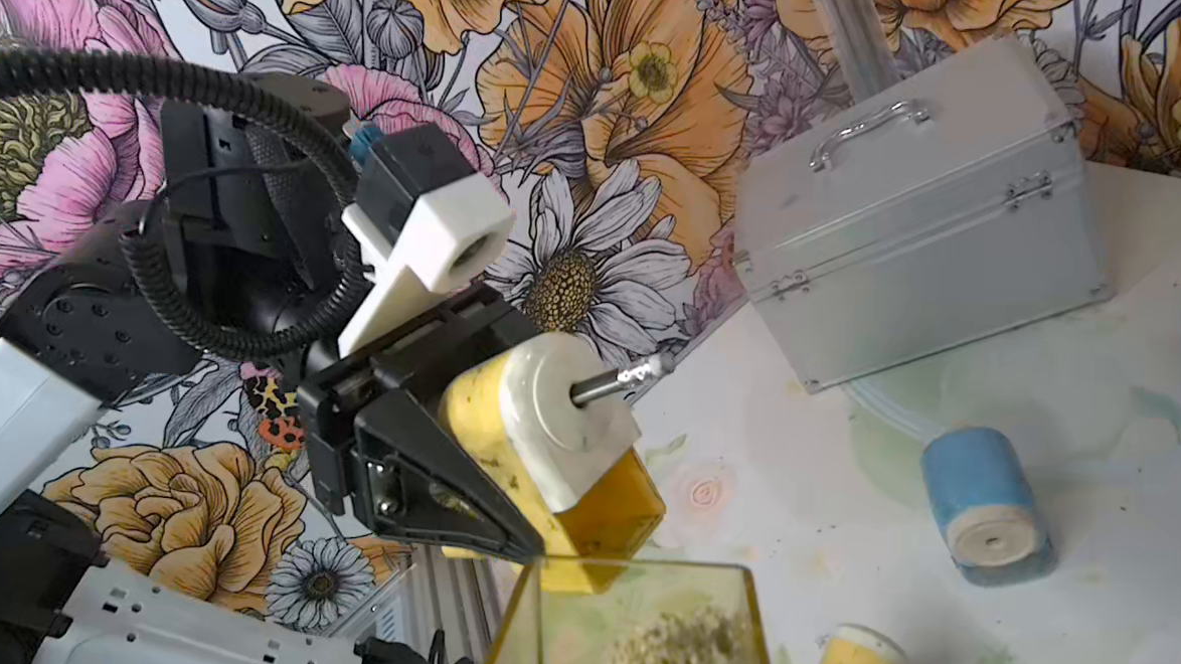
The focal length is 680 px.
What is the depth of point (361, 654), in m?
0.527
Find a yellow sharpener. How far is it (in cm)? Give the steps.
Position in the image: (559, 453)
Endpoints: (509, 496), (633, 419)
Size in pixels = sqrt((633 - 509)^2 + (496 - 419)^2) = 146 px
Physical size ≈ 5.3 cm
Distance from the camera = focal length * physical size / size in pixels = 680 * 5.3 / 146 = 24.7 cm
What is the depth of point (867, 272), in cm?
54.2
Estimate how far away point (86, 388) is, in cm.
31.9
